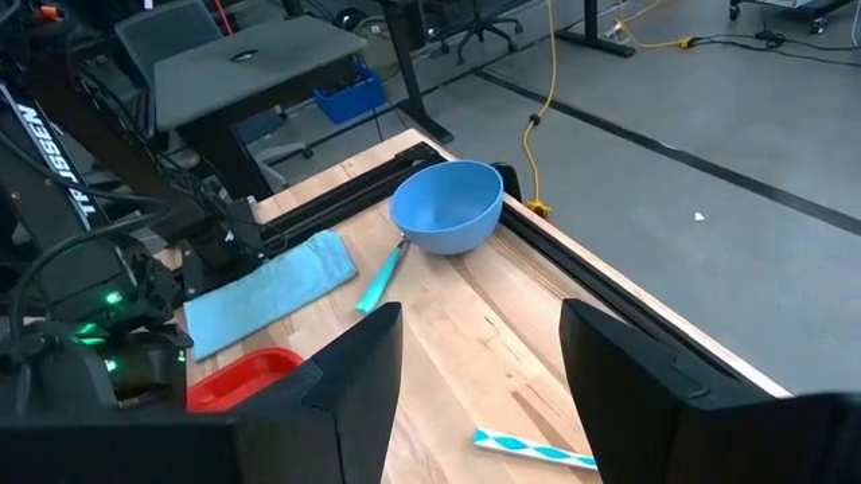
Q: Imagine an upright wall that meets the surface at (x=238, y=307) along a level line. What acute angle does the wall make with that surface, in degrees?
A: approximately 84 degrees
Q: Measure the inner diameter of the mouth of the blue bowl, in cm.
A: approximately 14 centimeters
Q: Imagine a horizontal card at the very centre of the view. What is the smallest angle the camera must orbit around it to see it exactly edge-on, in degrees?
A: approximately 41 degrees
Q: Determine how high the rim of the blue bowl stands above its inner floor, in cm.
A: approximately 6 centimeters
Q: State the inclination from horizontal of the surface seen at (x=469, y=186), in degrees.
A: approximately 53 degrees
